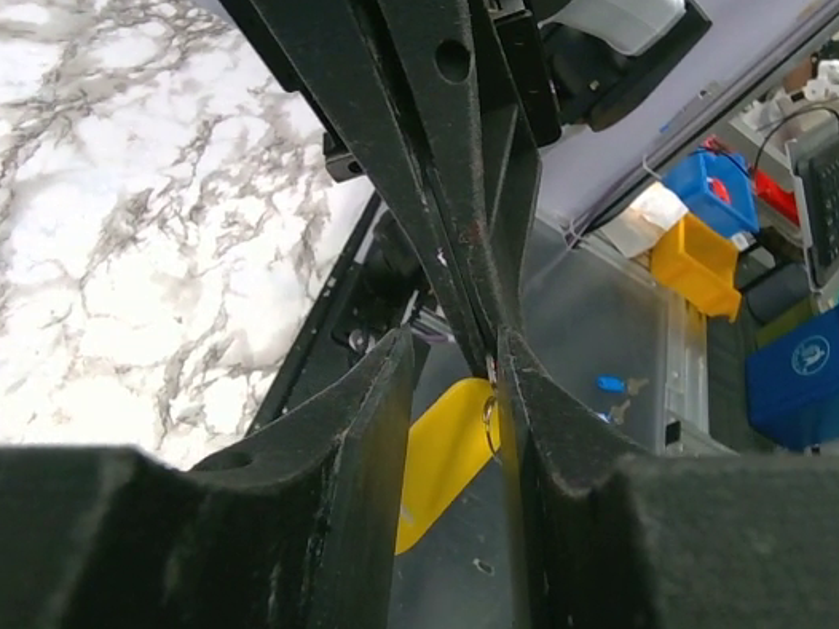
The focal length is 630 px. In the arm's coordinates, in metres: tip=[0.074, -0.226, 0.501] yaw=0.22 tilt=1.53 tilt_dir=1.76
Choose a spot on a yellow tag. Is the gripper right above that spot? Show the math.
Yellow tag: at (447, 450)
Where the gripper would land: (150, 615)
Error right in the image ≈ 0.009 m
Error up in the image ≈ -0.017 m, ignoring height (the point only appears above the landing spot because of the viewpoint)
Image right, in the arm's axes = (cos(yaw), sin(yaw)) = (cos(0.22), sin(0.22)) = (0.976, 0.218)
Image up, in the arm's axes = (-sin(yaw), cos(yaw)) = (-0.218, 0.976)
Move = error right × image right + error up × image up = 0.009 × (0.976, 0.218) + (-0.017) × (-0.218, 0.976) = (0.012, -0.015) m
Target = tip + move = (0.074, -0.226) + (0.012, -0.015) = (0.086, -0.241) m
Length of the move = √(0.012² + (-0.015)²) = 0.019 m
Lined up (within 0.02 m)? 0.019 < 0.02, so yes
